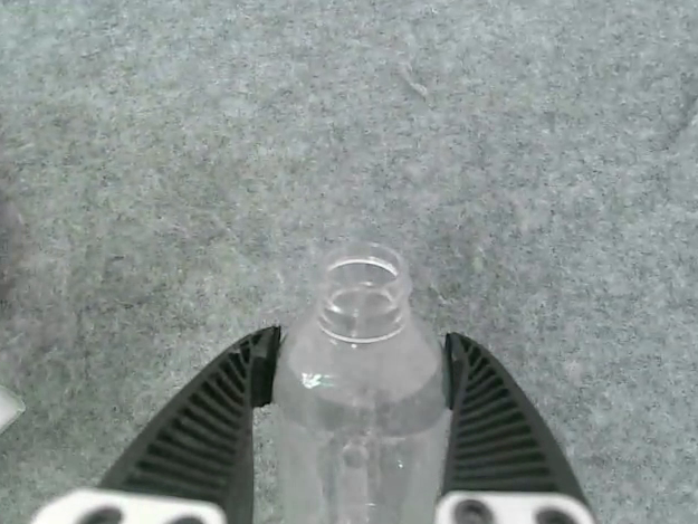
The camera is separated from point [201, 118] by 29.9 cm.
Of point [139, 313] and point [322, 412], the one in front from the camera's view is point [322, 412].
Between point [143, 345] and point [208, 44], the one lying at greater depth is point [208, 44].
